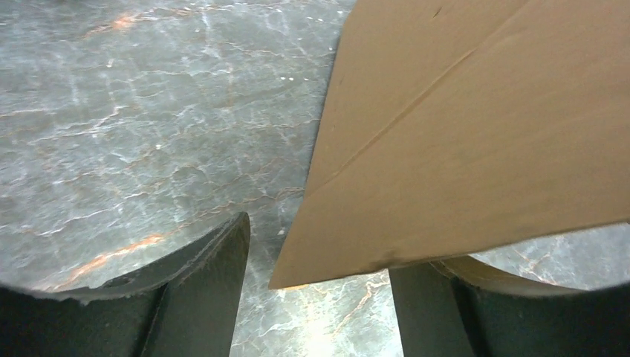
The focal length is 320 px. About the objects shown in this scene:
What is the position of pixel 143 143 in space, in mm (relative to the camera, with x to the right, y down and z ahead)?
(-124, -25, 224)

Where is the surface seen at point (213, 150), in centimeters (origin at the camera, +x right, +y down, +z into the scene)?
(-7.9, -2.1, 23.9)

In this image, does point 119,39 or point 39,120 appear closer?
point 39,120

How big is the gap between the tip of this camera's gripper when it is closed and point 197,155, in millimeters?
127

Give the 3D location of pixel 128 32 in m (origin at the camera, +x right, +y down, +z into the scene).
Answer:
(-0.146, -0.112, 0.242)

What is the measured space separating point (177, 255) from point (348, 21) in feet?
0.92

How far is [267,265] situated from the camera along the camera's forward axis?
228 millimetres

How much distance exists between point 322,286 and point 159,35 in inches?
9.10

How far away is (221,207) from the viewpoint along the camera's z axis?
0.752 feet

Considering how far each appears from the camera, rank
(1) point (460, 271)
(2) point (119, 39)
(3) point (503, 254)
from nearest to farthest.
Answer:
(1) point (460, 271) → (2) point (119, 39) → (3) point (503, 254)

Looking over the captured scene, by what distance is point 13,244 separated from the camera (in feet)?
0.61

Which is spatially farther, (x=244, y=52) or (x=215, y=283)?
(x=244, y=52)

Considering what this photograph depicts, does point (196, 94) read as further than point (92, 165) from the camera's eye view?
Yes

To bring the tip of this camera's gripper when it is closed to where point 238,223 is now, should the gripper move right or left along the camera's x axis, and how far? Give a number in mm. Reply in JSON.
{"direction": "left", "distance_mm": 31}

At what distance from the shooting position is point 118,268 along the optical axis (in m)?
0.20

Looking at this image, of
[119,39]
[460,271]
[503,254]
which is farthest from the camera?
[503,254]

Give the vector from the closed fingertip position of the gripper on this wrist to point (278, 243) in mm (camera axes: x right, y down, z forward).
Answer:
(-29, 28, 86)

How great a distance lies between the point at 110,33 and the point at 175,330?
25.2 centimetres

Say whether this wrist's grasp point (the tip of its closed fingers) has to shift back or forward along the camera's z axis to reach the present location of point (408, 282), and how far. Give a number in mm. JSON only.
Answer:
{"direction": "back", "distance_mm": 42}

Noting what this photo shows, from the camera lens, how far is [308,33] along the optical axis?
29.9cm

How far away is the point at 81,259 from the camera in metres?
0.19

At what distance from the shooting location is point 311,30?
30.1 cm

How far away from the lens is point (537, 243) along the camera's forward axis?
1.049 feet

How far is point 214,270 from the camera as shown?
0.10 meters

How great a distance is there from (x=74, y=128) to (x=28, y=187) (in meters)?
0.04

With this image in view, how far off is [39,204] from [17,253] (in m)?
0.03

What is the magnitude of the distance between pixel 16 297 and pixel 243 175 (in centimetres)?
20.4
